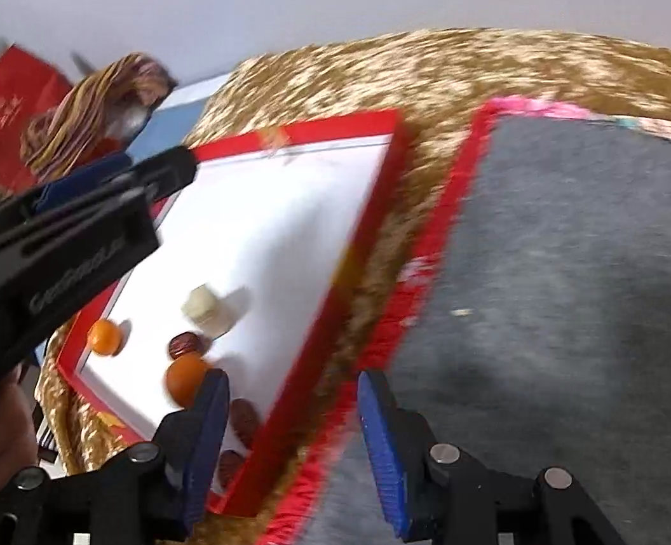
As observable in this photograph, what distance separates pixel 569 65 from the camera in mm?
227

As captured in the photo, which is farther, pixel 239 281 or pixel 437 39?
pixel 437 39

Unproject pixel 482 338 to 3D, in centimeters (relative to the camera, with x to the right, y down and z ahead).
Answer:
(6.7, 2.9, 16.8)

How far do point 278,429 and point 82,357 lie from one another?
257 millimetres

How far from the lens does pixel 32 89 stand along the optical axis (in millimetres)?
580

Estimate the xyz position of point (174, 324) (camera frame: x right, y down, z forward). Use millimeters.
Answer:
(-121, 39, 276)

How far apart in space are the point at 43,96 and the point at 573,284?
929 mm

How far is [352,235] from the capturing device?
0.204 m

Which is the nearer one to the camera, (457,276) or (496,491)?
(496,491)

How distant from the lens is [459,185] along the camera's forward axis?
0.214 m

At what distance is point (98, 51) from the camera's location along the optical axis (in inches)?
24.82

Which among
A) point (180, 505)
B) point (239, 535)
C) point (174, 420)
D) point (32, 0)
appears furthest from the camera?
point (32, 0)

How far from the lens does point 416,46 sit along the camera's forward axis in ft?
1.032

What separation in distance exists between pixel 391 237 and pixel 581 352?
0.122m

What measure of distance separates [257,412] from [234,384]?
0.090 feet

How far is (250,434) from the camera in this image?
186 millimetres

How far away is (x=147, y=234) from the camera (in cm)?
9.6

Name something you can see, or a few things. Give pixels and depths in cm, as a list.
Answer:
- grey mat (582,340): 14.8 cm
